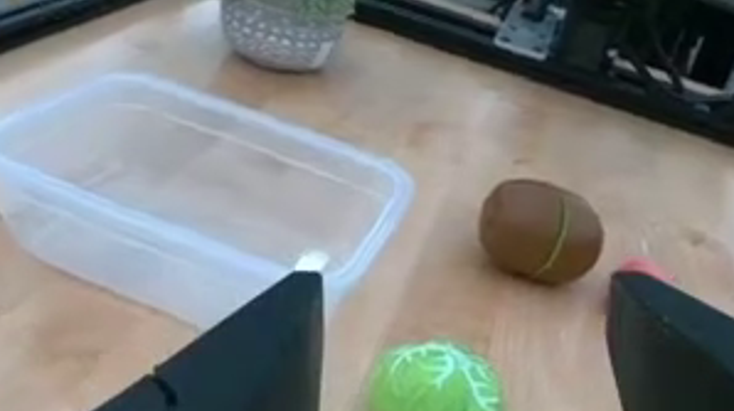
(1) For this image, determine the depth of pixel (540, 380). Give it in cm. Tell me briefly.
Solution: It's roughly 36.1 cm from the lens.
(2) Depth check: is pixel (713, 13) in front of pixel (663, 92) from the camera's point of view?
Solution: no
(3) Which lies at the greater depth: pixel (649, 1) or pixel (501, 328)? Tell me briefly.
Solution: I think pixel (649, 1).
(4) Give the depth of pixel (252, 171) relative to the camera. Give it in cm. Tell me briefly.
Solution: Approximately 41.2 cm.
